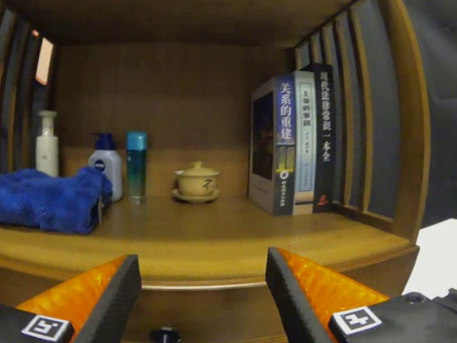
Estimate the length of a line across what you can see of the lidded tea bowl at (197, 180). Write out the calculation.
Real span ≈ 7.6 cm
Opposite edges: (174, 182), (216, 182)
Apparent span = 216 - 174 = 42 px
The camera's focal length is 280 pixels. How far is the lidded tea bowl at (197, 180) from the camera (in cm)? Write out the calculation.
Depth = focal length · real span / apparent span = 280 · 7.6 / 42 = 50.7 cm
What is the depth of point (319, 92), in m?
0.405
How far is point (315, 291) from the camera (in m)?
0.096
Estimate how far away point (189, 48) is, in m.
0.567
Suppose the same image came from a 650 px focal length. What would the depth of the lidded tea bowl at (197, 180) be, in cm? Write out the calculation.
Depth = focal length · real span / apparent span = 650 · 7.6 / 42 = 117.6 cm
